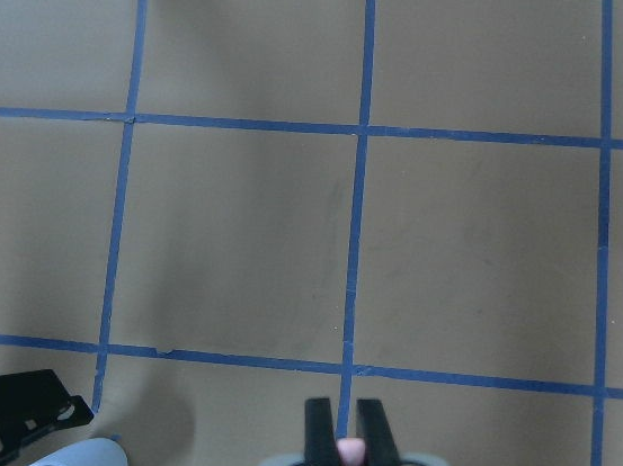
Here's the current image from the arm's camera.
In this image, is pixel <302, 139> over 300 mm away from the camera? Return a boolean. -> True
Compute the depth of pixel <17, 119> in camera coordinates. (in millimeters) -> 553
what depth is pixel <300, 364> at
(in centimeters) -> 51.0
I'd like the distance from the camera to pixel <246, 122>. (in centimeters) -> 53.9
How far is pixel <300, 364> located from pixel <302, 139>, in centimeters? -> 22.5
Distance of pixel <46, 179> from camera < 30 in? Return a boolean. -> True
